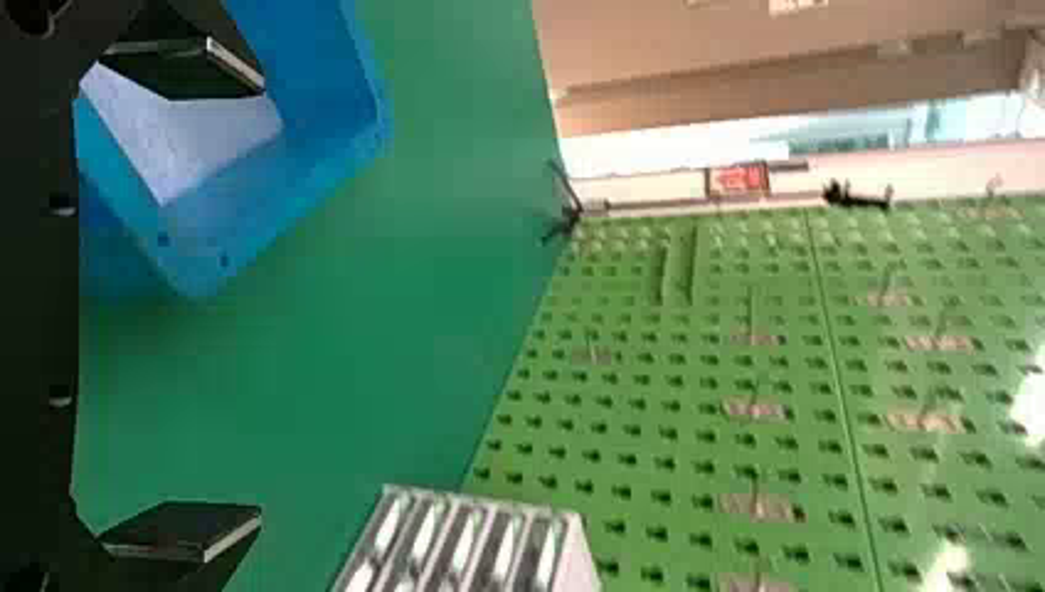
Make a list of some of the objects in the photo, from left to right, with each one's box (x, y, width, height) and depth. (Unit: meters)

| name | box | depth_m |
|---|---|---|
| blue plastic bin | [76, 0, 316, 298] | 0.354 |
| green pegboard | [466, 197, 579, 395] | 0.731 |
| metal pegboard hook | [749, 466, 13, 52] | 0.630 |

